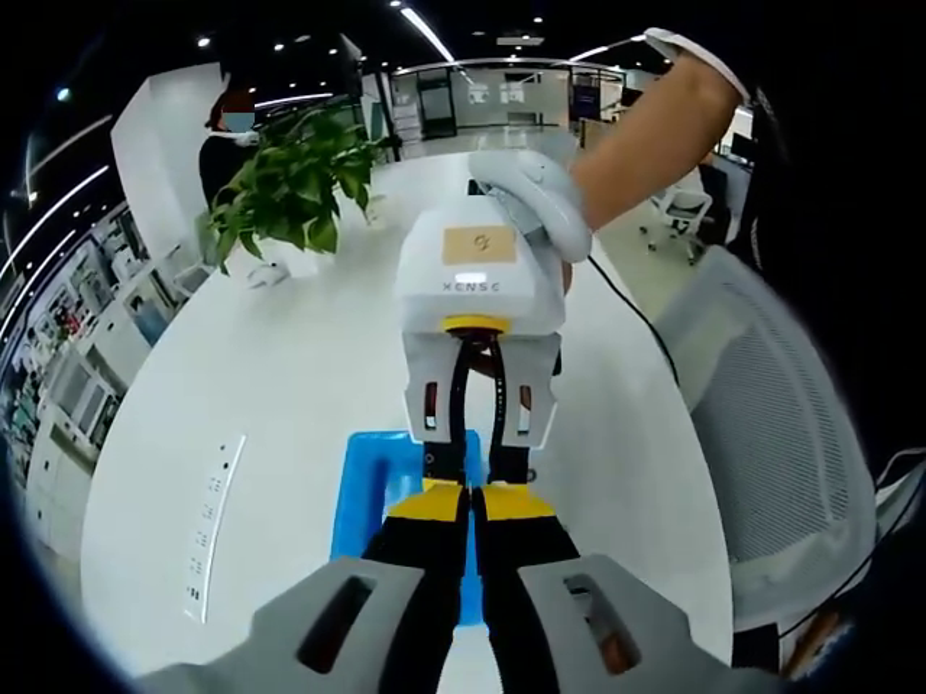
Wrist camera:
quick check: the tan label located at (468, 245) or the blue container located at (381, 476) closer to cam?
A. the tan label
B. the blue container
A
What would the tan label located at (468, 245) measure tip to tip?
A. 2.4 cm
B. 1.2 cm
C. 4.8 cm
A
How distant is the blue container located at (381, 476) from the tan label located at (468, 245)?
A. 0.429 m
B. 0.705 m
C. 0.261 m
C
